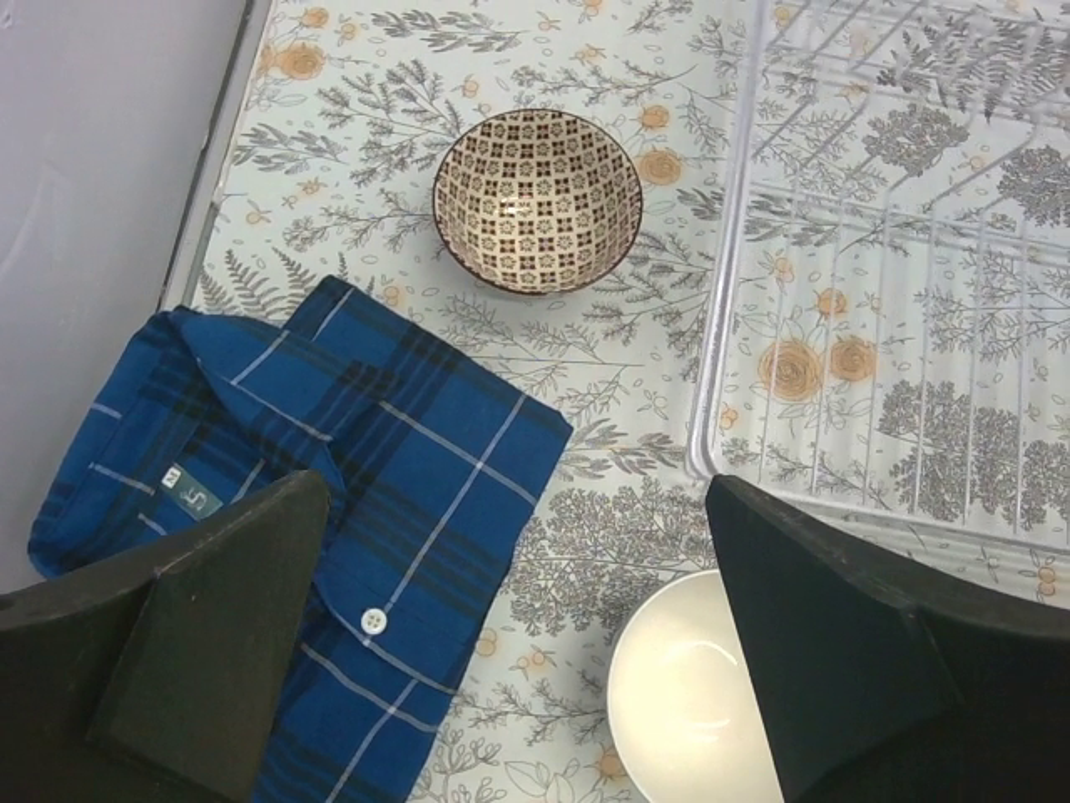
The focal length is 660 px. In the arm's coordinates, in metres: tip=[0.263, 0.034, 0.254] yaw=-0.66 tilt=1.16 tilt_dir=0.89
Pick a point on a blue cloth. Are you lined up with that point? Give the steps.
Blue cloth: pixel (437, 455)
Where the gripper would land, going straight down: (503, 550)
Offset right in the picture ≈ -0.038 m
Offset up in the picture ≈ 0.050 m
Picture right, in the arm's axes = (cos(yaw), sin(yaw)) = (cos(-0.66), sin(-0.66)) = (0.790, -0.613)
Picture up, in the arm's axes = (-sin(yaw), cos(yaw)) = (0.613, 0.790)
Move = offset right · picture right + offset up · picture up = -0.038 · (0.790, -0.613) + 0.050 · (0.613, 0.790) = (0.001, 0.063) m
Goal = tip + move = (0.263, 0.034) + (0.001, 0.063) = (0.264, 0.097) m
Distance to move = √(0.001² + 0.063²) = 0.063 m
Lined up (within 0.02 m)? 0.063 ≥ 0.02, so no
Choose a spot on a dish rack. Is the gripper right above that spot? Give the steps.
Dish rack: pixel (886, 367)
Where the gripper would land, going straight down: (503, 550)
Offset right in the picture ≈ 0.239 m
Offset up in the picture ≈ 0.116 m
Picture right, in the arm's axes = (cos(yaw), sin(yaw)) = (cos(-0.66), sin(-0.66)) = (0.790, -0.613)
Picture up, in the arm's axes = (-sin(yaw), cos(yaw)) = (0.613, 0.790)
Move = offset right · picture right + offset up · picture up = 0.239 · (0.790, -0.613) + 0.116 · (0.613, 0.790) = (0.260, -0.055) m
Goal = tip + move = (0.263, 0.034) + (0.260, -0.055) = (0.523, -0.021) m
Distance to move = √(0.260² + (-0.055)²) = 0.266 m
Lined up (within 0.02 m)? 0.266 ≥ 0.02, so no
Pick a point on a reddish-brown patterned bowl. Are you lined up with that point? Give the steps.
Reddish-brown patterned bowl: pixel (537, 188)
Where the gripper would land, going straight down: (503, 550)
Offset right in the picture ≈ 0.018 m
Offset up in the picture ≈ 0.225 m
Picture right, in the arm's axes = (cos(yaw), sin(yaw)) = (cos(-0.66), sin(-0.66)) = (0.790, -0.613)
Picture up, in the arm's axes = (-sin(yaw), cos(yaw)) = (0.613, 0.790)
Move = offset right · picture right + offset up · picture up = 0.018 · (0.790, -0.613) + 0.225 · (0.613, 0.790) = (0.152, 0.167) m
Goal = tip + move = (0.263, 0.034) + (0.152, 0.167) = (0.415, 0.201) m
Distance to move = √(0.152² + 0.167²) = 0.226 m
Lined up (within 0.02 m)? 0.226 ≥ 0.02, so no
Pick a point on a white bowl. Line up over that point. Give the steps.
White bowl: pixel (686, 720)
Where the gripper would land, going straight down: (503, 550)
Offset right in the picture ≈ 0.101 m
Offset up in the picture ≈ -0.088 m
Picture right, in the arm's axes = (cos(yaw), sin(yaw)) = (cos(-0.66), sin(-0.66)) = (0.790, -0.613)
Picture up, in the arm's axes = (-sin(yaw), cos(yaw)) = (0.613, 0.790)
Move = offset right · picture right + offset up · picture up = 0.101 · (0.790, -0.613) + (-0.088) · (0.613, 0.790) = (0.026, -0.131) m
Goal = tip + move = (0.263, 0.034) + (0.026, -0.131) = (0.289, -0.097) m
Distance to move = √(0.026² + (-0.131)²) = 0.134 m
Lined up before the move (within 0.02 m)? 0.134 ≥ 0.02, so no
